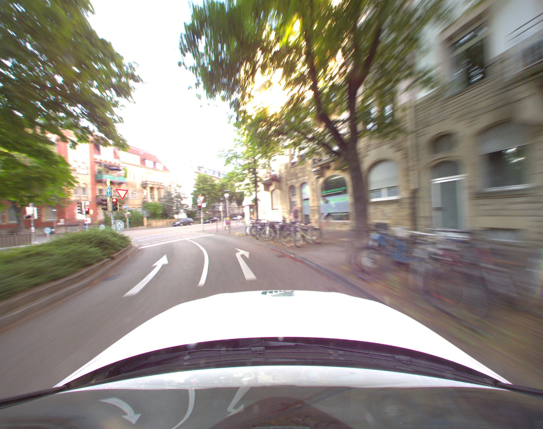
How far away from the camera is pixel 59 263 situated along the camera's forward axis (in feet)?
17.9

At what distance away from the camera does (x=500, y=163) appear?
661 cm

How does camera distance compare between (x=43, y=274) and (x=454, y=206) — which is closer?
(x=43, y=274)

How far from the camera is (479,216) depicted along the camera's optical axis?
21.4 feet

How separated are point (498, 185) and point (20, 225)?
161ft

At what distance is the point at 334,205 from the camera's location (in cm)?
1374

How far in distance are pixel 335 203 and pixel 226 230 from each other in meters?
11.0

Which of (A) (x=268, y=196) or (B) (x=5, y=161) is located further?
(A) (x=268, y=196)

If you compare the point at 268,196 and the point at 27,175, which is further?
the point at 268,196

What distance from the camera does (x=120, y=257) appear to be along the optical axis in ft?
28.4

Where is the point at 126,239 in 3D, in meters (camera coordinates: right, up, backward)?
(-8.03, -1.39, -10.97)

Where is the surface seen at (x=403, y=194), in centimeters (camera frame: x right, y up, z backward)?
(571, 84, -904)

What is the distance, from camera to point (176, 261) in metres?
7.41

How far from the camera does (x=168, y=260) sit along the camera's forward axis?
7.76 meters

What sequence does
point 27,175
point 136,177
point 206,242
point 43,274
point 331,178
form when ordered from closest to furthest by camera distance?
point 43,274, point 27,175, point 206,242, point 331,178, point 136,177

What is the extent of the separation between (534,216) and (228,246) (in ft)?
35.0

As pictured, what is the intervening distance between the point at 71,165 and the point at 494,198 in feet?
47.9

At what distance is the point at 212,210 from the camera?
2782 inches

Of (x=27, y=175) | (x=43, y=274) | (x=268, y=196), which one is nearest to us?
(x=43, y=274)

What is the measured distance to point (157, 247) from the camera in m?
11.4

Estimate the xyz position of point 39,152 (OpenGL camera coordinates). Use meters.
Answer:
(-7.93, 2.01, -6.84)

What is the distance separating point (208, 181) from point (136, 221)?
19.1m

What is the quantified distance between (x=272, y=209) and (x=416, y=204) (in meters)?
13.7
